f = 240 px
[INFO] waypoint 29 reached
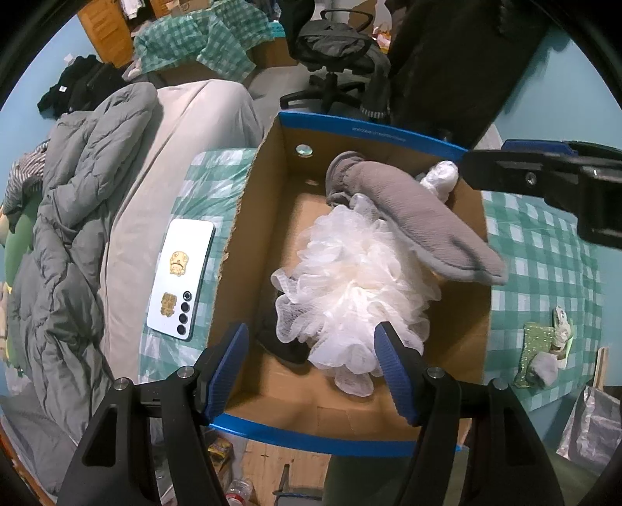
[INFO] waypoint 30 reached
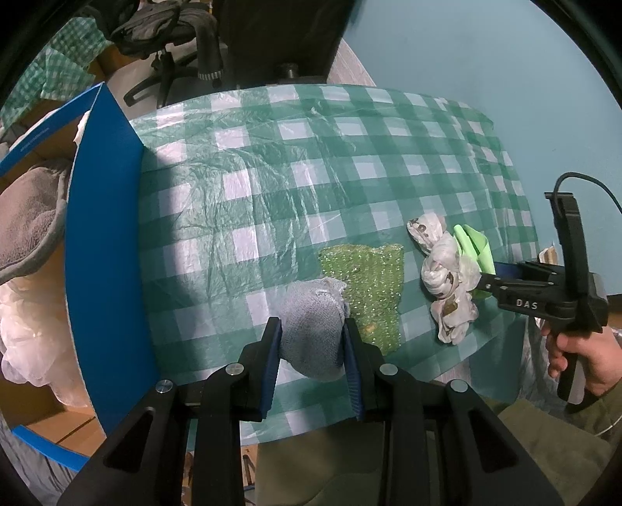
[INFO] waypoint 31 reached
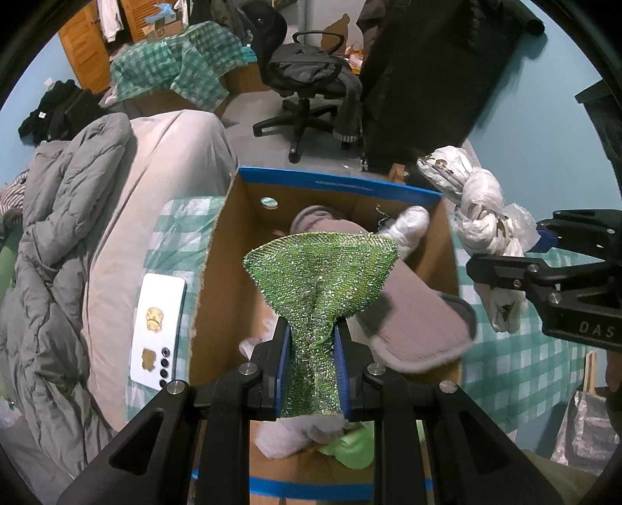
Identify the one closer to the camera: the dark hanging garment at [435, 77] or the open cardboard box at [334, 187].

the open cardboard box

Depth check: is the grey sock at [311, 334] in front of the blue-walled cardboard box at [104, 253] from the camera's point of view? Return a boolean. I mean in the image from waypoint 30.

true

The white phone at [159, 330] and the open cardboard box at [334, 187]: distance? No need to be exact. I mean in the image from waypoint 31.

28 cm

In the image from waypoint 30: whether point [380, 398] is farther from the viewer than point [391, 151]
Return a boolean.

false

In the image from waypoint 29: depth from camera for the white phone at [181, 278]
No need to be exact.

28 cm

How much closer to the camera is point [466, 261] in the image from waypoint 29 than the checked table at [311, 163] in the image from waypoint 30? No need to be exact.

11 cm

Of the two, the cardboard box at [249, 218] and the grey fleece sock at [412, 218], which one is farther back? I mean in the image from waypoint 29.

the cardboard box

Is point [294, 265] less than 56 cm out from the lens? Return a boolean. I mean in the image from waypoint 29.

true

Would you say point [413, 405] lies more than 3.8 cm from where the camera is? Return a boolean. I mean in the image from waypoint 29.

true

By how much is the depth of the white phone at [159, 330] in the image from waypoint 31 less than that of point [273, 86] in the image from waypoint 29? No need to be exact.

110 cm

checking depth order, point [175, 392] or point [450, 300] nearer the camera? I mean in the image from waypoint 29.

point [175, 392]

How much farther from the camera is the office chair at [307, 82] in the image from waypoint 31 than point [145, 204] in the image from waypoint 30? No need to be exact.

62 cm

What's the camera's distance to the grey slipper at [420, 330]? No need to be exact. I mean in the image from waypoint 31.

13 cm

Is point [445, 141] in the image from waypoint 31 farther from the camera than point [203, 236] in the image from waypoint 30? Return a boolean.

true

